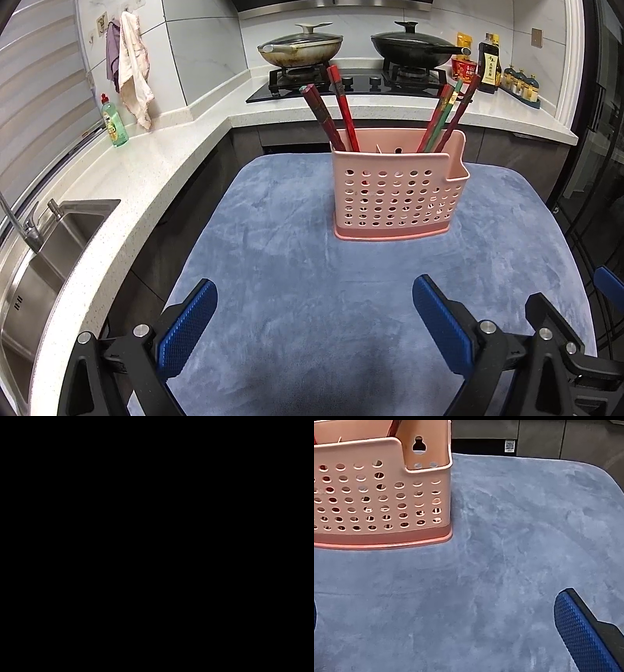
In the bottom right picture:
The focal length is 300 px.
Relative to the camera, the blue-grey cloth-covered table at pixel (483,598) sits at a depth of 312 mm.
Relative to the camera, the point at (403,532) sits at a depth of 345 mm.
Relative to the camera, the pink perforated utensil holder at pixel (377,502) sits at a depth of 305 mm.
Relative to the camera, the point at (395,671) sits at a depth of 250 mm.
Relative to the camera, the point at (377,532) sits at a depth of 337 mm.
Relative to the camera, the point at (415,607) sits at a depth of 300 mm.
